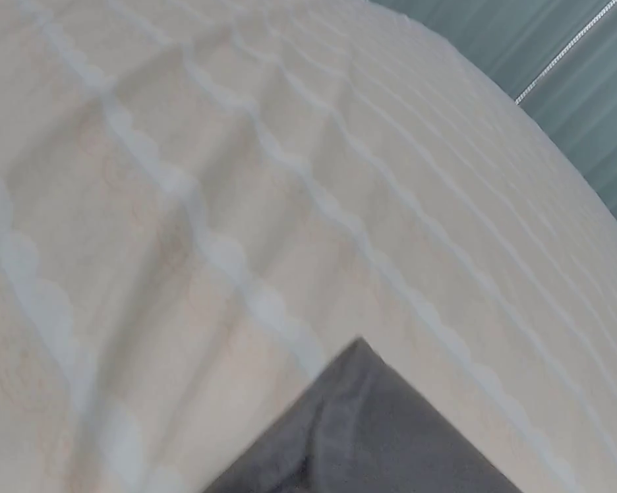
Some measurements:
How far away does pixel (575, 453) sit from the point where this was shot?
15.7 centimetres

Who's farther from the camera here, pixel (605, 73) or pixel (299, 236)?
Pixel (605, 73)

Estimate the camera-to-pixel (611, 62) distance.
98.0 centimetres

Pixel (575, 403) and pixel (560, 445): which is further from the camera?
Pixel (575, 403)

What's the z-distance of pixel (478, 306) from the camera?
20.4 centimetres

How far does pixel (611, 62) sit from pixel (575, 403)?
149.6 centimetres

